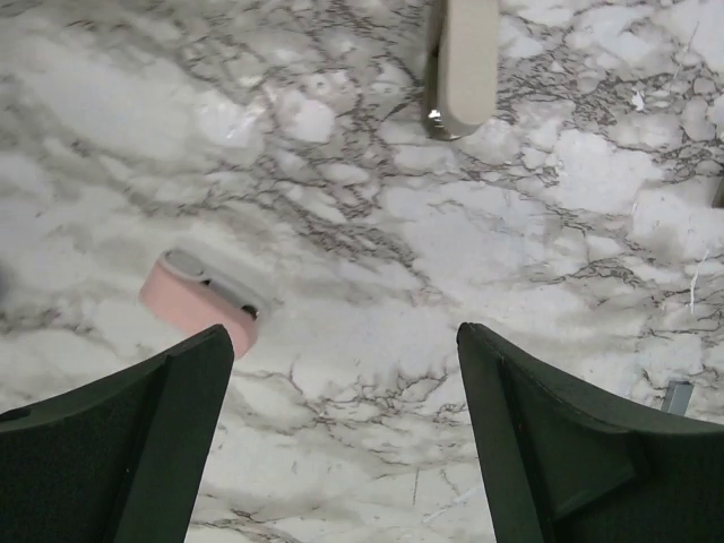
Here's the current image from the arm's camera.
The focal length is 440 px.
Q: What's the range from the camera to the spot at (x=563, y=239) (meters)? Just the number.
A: 0.252
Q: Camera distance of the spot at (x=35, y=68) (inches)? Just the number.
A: 8.4
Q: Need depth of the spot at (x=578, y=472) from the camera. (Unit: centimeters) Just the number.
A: 6.9
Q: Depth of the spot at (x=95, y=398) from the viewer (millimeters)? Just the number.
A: 83
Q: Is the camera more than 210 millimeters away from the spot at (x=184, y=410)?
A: no
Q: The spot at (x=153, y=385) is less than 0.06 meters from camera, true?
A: no
